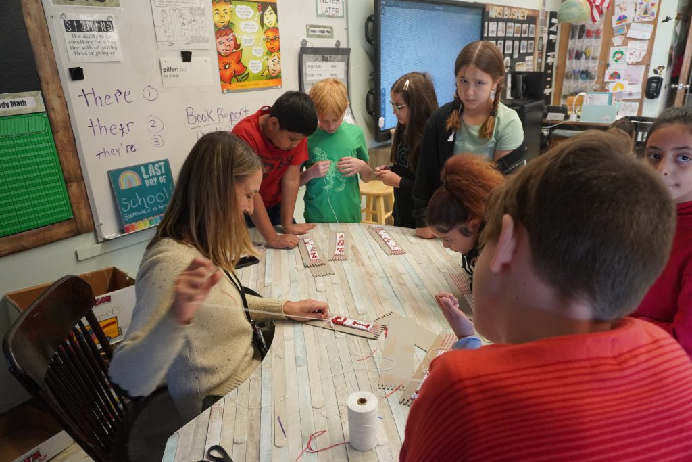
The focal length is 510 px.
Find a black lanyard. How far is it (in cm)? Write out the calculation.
Location: (253, 323)
Opposite edges: (225, 269), (265, 355)
Size in the image = sqrt((265 - 225)^2 + (355 - 269)^2) = 95 px
Physical size: about 26.3 cm
Depth = focal length * physical size / size in the image = 510 * 26.3 / 95 = 141.2 cm
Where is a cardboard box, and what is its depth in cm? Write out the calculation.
Location: (104, 293)
Opposite edges: (7, 299), (134, 300)
Size in the image = sqrt((134 - 7)^2 + (300 - 299)^2) = 127 px
Physical size: about 48.4 cm
Depth = focal length * physical size / size in the image = 510 * 48.4 / 127 = 194.4 cm
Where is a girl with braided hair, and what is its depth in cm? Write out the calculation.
Location: (467, 124)
Opposite edges: (415, 233), (500, 53)
Size in the image = sqrt((500 - 415)^2 + (233 - 53)^2) = 199 px
Physical size: about 73.7 cm
Depth = focal length * physical size / size in the image = 510 * 73.7 / 199 = 188.9 cm
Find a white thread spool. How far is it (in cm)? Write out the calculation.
Location: (363, 421)
Opposite edges: (361, 391), (363, 450)
Size in the image = sqrt((363 - 361)^2 + (450 - 391)^2) = 59 px
Physical size: about 11.7 cm
Depth = focal length * physical size / size in the image = 510 * 11.7 / 59 = 101.1 cm
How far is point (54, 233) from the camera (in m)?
1.952
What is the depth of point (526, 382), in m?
0.641
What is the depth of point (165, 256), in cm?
116.2
